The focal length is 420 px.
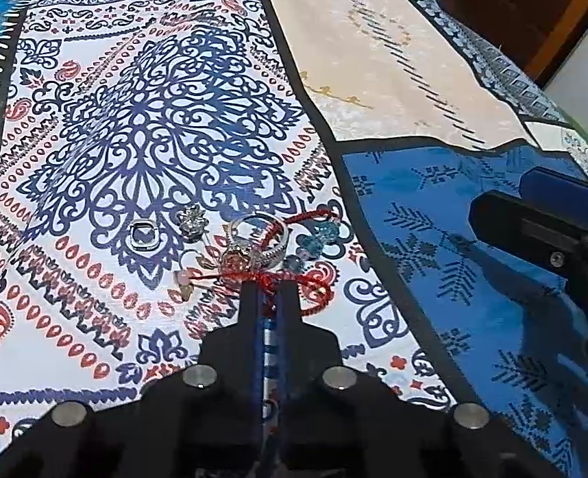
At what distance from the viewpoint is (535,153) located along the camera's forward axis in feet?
0.738

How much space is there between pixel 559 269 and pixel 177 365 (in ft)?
0.379

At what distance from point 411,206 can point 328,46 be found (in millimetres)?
119

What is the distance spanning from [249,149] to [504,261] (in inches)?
4.26

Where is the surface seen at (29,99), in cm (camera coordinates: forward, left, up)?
(18.9, 14.5, 7.3)

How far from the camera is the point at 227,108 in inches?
6.53

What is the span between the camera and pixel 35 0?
0.762 ft

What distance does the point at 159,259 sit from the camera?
0.131 m

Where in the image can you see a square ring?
(144, 235)

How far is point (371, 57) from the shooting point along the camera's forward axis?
0.838 ft

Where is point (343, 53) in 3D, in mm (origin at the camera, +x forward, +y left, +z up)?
(233, -31, 110)

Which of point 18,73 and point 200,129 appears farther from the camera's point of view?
point 18,73

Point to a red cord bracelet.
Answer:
(311, 282)

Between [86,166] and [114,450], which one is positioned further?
[86,166]

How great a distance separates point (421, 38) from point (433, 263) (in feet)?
0.767

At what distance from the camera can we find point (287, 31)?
8.61 inches

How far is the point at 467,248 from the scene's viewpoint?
0.153 m

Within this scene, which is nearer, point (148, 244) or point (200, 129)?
point (148, 244)

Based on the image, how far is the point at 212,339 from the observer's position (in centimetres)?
9.5
